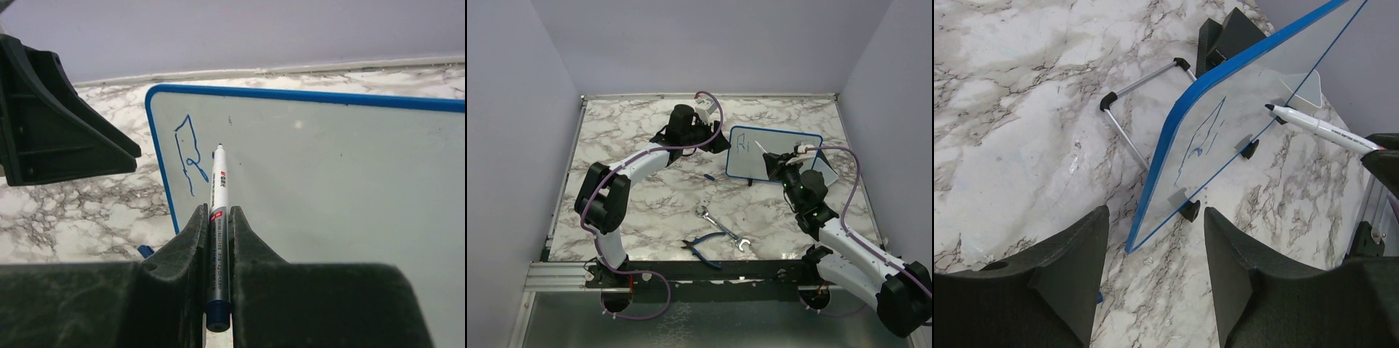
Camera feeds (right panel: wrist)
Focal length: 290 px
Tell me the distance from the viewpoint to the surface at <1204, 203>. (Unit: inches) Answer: Looks like 14.2 inches.
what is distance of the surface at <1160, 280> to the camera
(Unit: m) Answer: Close to 0.309 meters.
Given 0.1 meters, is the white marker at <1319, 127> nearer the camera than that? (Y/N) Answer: N
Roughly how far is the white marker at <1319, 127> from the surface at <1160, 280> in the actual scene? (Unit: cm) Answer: roughly 22.1 centimeters
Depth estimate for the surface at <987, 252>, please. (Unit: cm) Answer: That's 23.9 centimeters.
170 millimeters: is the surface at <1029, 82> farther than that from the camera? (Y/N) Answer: Y
